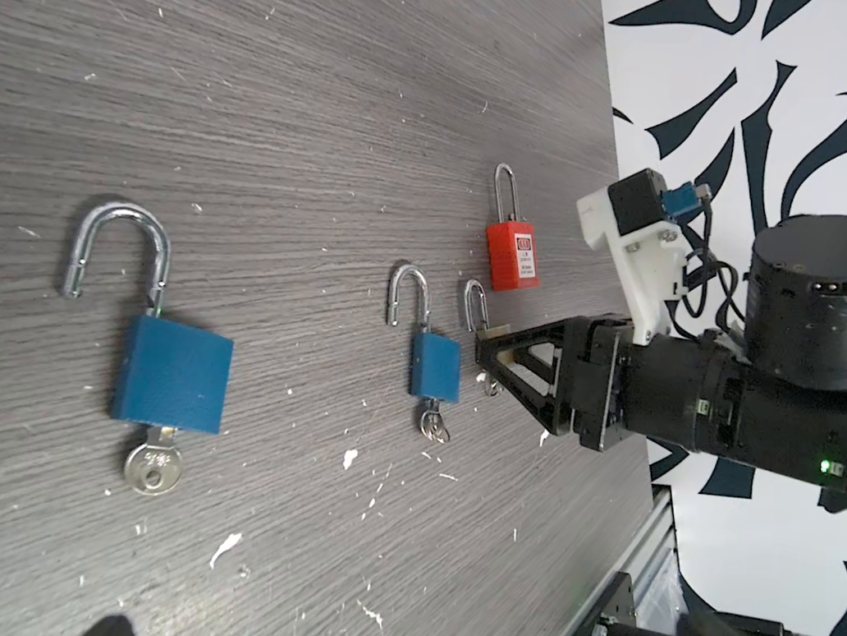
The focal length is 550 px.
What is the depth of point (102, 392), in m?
0.19
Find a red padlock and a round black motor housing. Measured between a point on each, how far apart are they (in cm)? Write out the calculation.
Red padlock: at (514, 259), depth ≈ 39.8 cm
Round black motor housing: at (826, 283), depth ≈ 22.1 cm
Difference in the image plane ≈ 9.3 cm
Depth difference = 39.8 − 22.1 = 17.7 cm
Total distance = √(difference in the image plane² + depth difference²) = √(9.3² + 17.7²) = 20.0 cm
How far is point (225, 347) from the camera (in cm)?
21.1
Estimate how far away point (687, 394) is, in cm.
29.6
